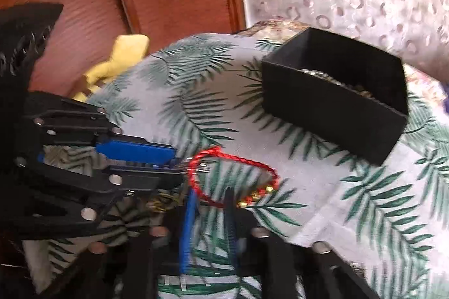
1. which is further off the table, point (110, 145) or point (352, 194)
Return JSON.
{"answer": "point (110, 145)"}
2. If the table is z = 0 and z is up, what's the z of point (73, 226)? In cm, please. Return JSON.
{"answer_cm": 6.1}
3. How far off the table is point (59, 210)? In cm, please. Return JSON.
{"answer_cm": 6.6}
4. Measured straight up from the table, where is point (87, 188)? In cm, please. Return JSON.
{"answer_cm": 6.0}
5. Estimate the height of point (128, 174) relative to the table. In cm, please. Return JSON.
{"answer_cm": 4.3}
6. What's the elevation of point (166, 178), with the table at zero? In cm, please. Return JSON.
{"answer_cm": 2.4}
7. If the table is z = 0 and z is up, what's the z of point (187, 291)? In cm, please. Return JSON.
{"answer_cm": 0.0}
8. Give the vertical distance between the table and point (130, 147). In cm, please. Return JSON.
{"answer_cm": 3.9}
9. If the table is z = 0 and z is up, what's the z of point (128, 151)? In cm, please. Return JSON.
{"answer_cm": 3.6}
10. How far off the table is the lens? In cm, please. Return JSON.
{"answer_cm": 12.8}
